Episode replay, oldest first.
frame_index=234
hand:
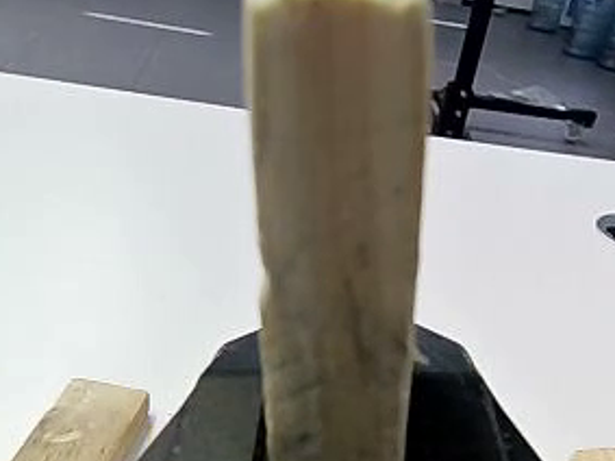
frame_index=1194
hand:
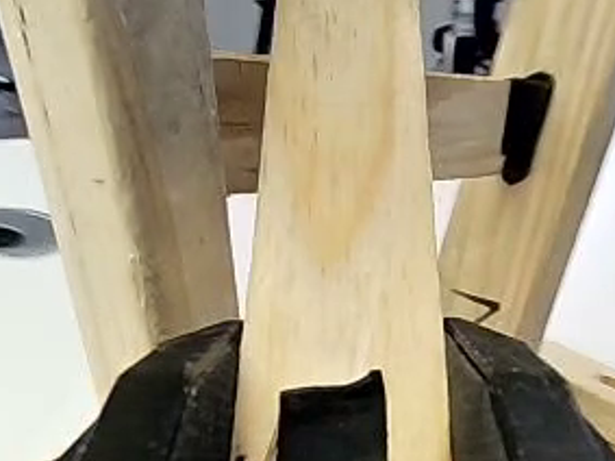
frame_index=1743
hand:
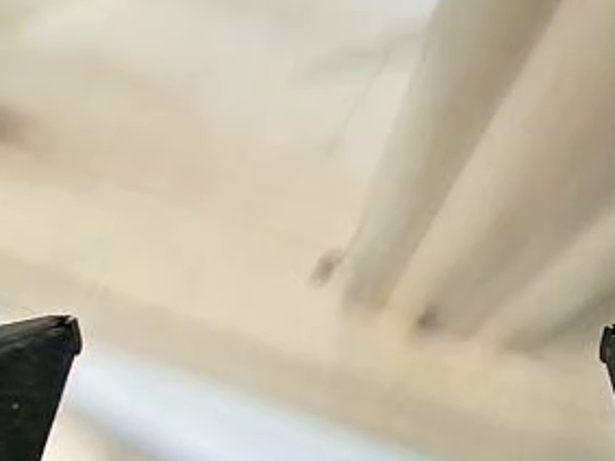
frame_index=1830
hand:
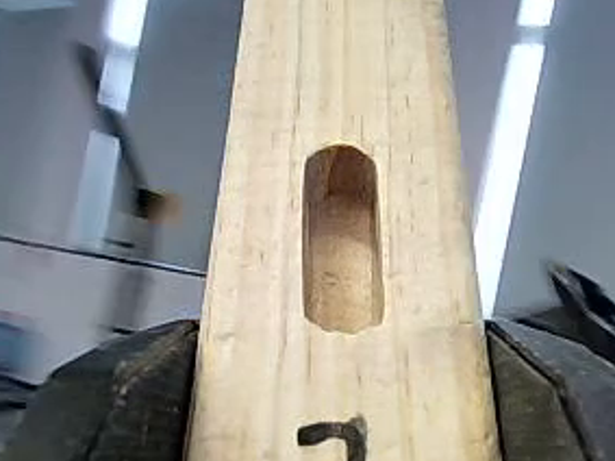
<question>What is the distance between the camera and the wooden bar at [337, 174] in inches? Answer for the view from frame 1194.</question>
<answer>4.2 inches.</answer>
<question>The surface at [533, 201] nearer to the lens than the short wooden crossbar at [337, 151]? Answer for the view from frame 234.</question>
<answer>No.</answer>
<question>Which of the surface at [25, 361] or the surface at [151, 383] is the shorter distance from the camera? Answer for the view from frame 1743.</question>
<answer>The surface at [25, 361].</answer>
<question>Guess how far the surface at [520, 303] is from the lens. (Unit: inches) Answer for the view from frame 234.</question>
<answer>12.3 inches.</answer>
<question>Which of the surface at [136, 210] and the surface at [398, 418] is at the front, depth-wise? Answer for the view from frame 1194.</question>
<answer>The surface at [398, 418].</answer>
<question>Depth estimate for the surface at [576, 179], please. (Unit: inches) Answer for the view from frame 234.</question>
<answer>18.1 inches.</answer>
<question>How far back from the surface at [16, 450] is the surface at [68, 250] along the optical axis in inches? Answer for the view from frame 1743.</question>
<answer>2.6 inches.</answer>
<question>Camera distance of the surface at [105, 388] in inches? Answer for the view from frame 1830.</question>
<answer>2.7 inches.</answer>
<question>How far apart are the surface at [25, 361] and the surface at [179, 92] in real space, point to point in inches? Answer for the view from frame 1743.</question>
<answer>4.2 inches.</answer>
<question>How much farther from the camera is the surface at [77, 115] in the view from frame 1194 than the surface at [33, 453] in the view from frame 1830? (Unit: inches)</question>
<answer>1.7 inches.</answer>
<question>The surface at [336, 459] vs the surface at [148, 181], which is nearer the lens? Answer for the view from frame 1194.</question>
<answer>The surface at [336, 459].</answer>
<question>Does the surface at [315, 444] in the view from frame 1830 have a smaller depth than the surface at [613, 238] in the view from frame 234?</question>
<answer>Yes.</answer>
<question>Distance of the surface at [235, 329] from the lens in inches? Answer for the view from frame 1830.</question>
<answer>3.4 inches.</answer>
